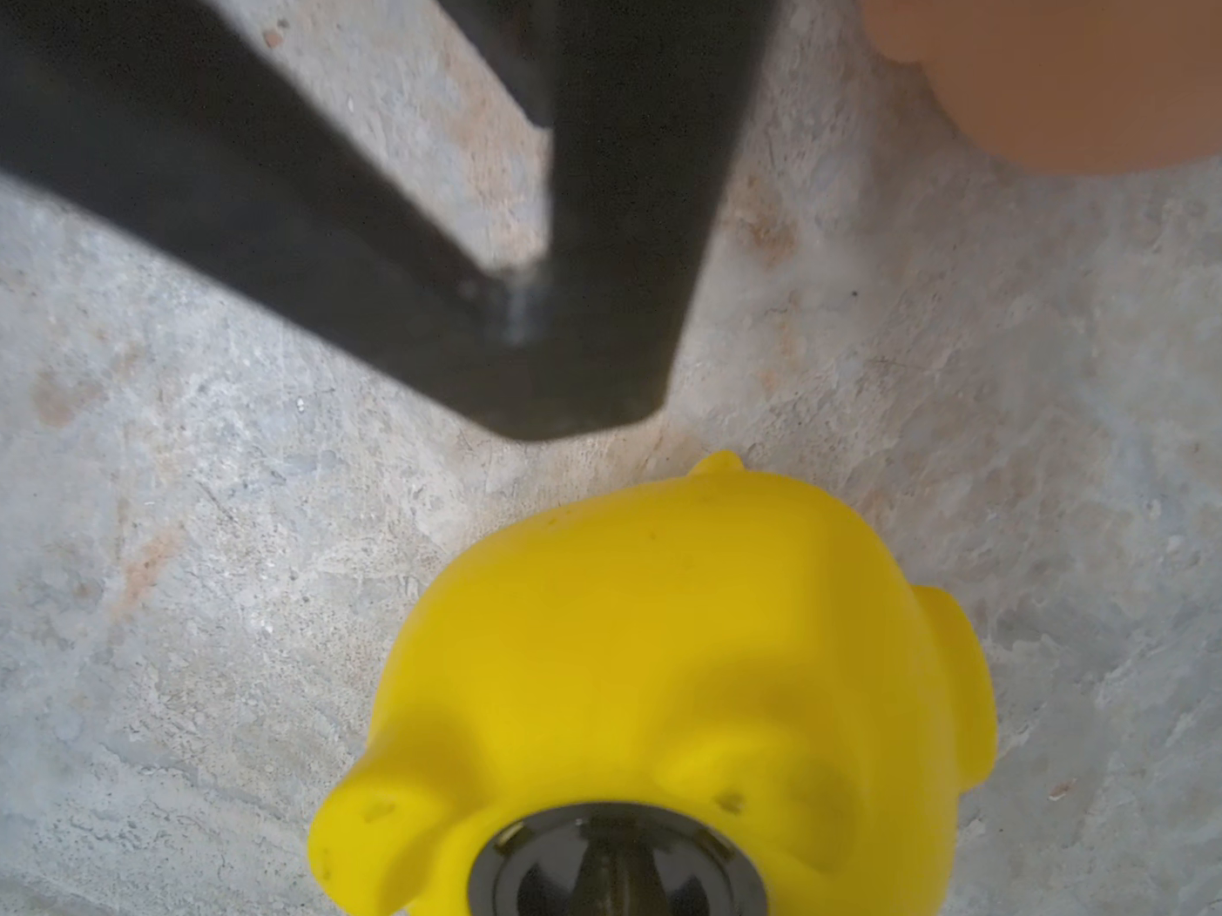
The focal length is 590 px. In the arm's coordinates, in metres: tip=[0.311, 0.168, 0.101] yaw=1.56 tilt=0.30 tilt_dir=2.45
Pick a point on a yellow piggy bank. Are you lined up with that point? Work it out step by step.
Yellow piggy bank: at (681, 656)
Spot straight below the gripper: (559, 633)
Error right in the picture ≈ 0.007 m
Error up in the picture ≈ 0.038 m, ignoring height (the point only appears below the landing spot because of the viewpoint)
Picture right, in the arm's axes = (cos(yaw), sin(yaw)) = (cos(1.56), sin(1.56)) = (0.011, 1.000)
Picture up, in the arm's axes = (-sin(yaw), cos(yaw)) = (-1.000, 0.011)
Move = error right × picture right + error up × picture up = 0.007 × (0.011, 1.000) + 0.038 × (-1.000, 0.011) = (-0.038, 0.007) m
Goal = tip + move = (0.311, 0.168) + (-0.038, 0.007) = (0.273, 0.175) m
Distance to move = √((-0.038)² + 0.007²) = 0.039 m
Lined up (within 0.02 m)? 0.039 ≥ 0.02, so no
